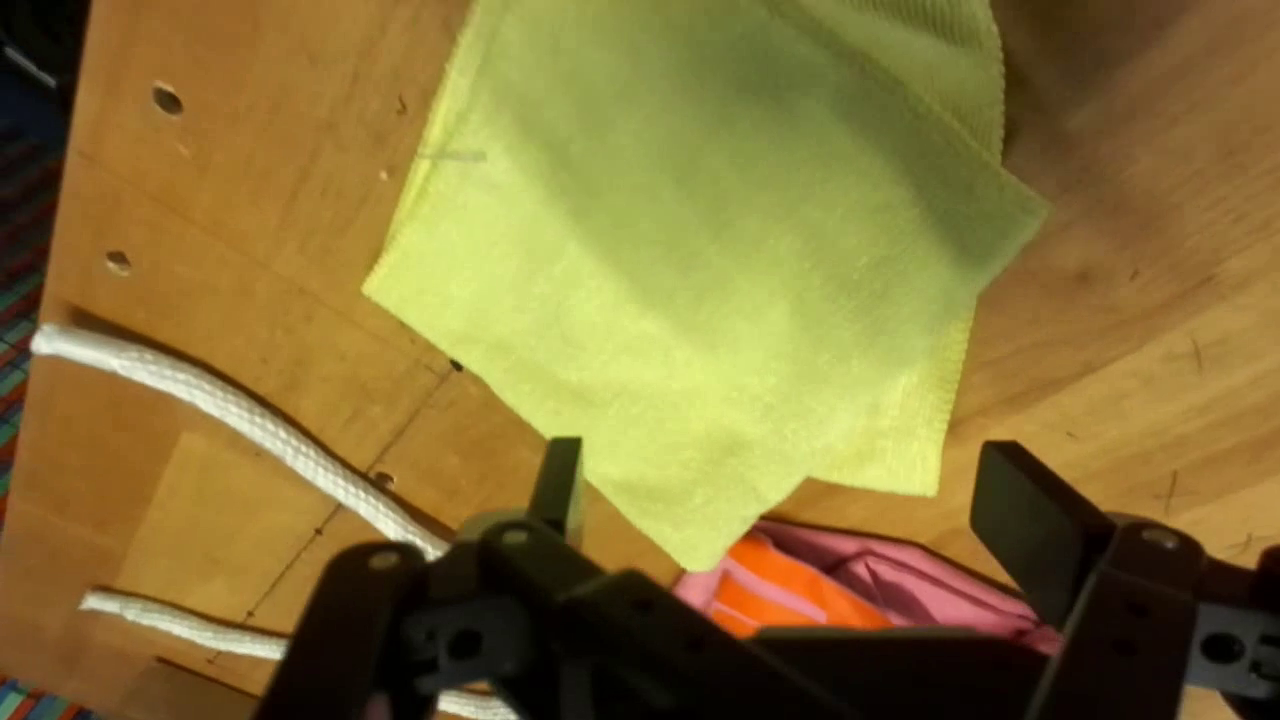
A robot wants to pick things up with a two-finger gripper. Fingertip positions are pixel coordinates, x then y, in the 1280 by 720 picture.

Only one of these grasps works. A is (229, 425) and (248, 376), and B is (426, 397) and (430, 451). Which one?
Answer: A

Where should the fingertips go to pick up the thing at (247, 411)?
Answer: [[251, 447], [260, 373]]

